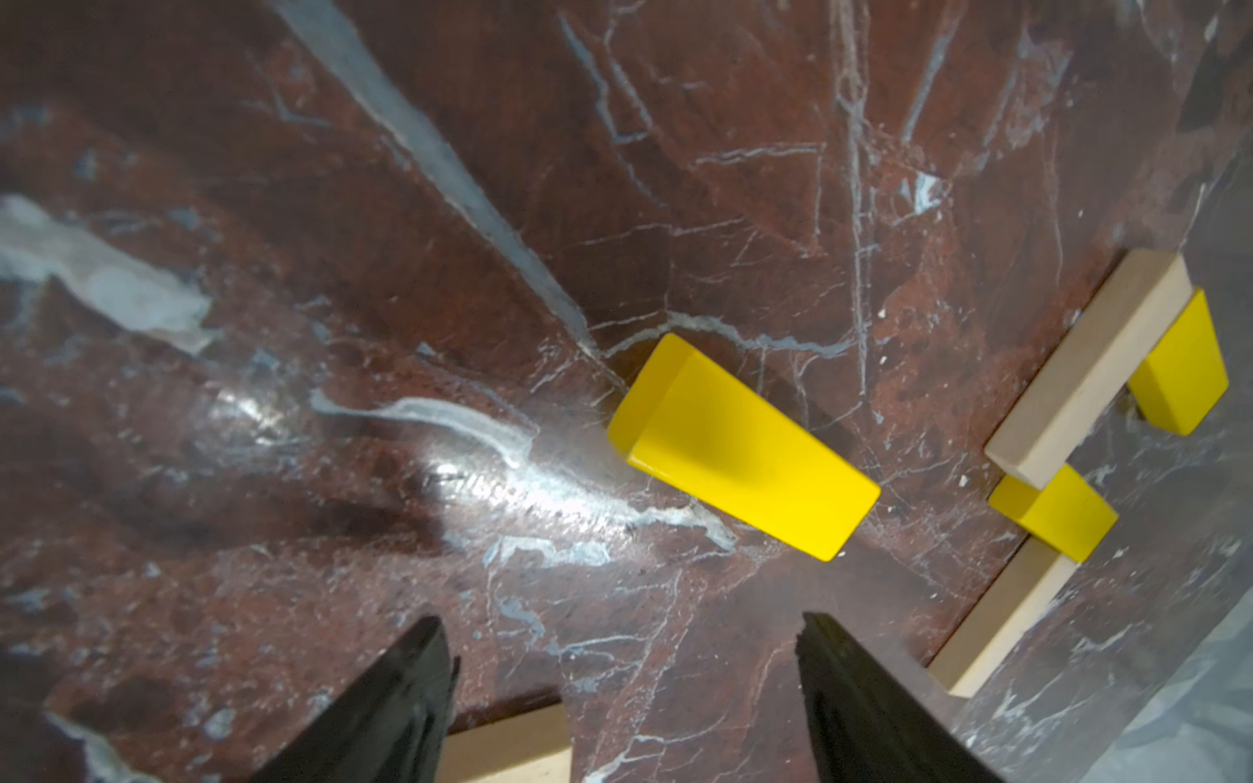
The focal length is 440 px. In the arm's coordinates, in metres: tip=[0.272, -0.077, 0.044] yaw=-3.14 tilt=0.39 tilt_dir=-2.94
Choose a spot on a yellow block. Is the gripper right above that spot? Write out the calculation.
Yellow block: pixel (694, 428)
Spot straight below the gripper: (579, 534)
Gap right in the picture ≈ 0.025 m
Gap up in the picture ≈ 0.034 m
Picture right, in the arm's axes = (cos(yaw), sin(yaw)) = (cos(-3.14), sin(-3.14)) = (-1.000, -0.002)
Picture up, in the arm's axes = (-sin(yaw), cos(yaw)) = (0.002, -1.000)
Move = gap right * picture right + gap up * picture up = 0.025 * (-1.000, -0.002) + 0.034 * (0.002, -1.000) = (-0.025, -0.034) m
Goal = tip + move = (0.272, -0.077) + (-0.025, -0.034) = (0.247, -0.111) m
Length of the move = sqrt((-0.025)^2 + (-0.034)^2) = 0.042 m
Lined up (within 0.02 m)? 0.042 >= 0.02, so no
